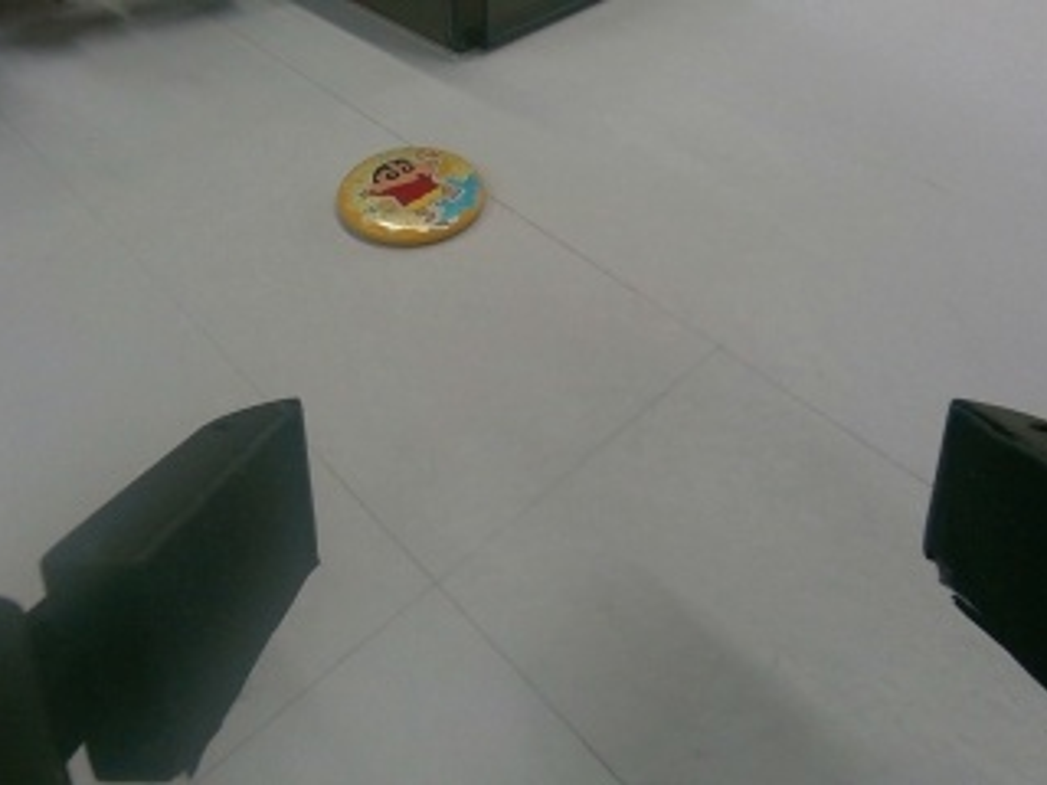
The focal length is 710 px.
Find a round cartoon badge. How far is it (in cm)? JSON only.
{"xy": [413, 188], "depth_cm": 21.3}
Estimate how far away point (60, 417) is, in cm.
16.5
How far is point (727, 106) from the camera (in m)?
0.259
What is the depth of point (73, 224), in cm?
20.9
